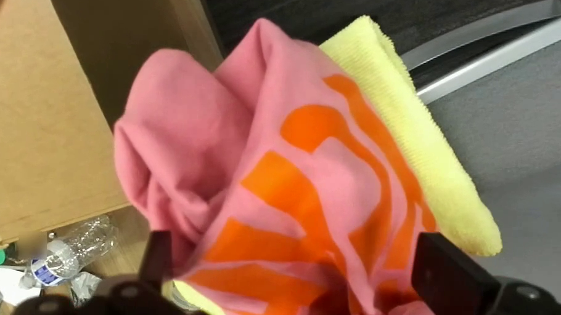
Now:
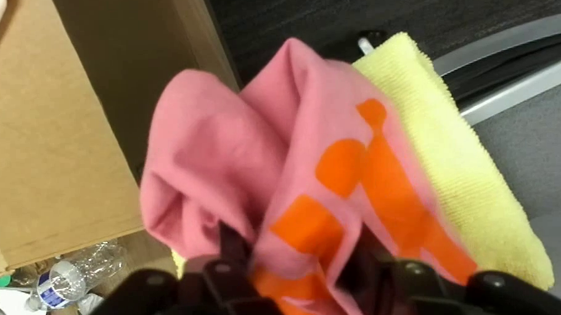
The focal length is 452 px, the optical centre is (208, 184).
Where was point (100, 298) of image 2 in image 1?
[92, 277]
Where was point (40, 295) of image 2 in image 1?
[34, 272]
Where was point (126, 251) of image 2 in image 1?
[118, 231]
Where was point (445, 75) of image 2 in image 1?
[430, 60]
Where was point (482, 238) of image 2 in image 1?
[435, 206]
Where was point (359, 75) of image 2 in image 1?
[325, 55]
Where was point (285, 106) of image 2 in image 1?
[254, 82]
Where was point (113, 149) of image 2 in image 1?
[102, 127]
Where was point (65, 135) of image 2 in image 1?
[56, 113]
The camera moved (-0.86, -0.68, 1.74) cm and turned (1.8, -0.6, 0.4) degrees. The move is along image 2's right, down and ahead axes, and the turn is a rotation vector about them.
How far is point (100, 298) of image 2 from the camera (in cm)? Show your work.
In image 1: (92, 277)
Lens distortion: small
With the camera's turn undone = (92, 277) rotated by (-1.8, 0.6, -0.4) degrees = (97, 292)
Disparity in y = 292 - 298 = -6 px, too small to triangulate
Depth: about 72.1 cm
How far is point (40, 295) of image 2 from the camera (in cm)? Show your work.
In image 1: (34, 272)
Lens distortion: small
With the camera's turn undone = (34, 272) rotated by (-1.8, 0.6, -0.4) degrees = (39, 288)
Disparity in y = 288 - 295 = -7 px, too small to triangulate
Depth: about 68.8 cm
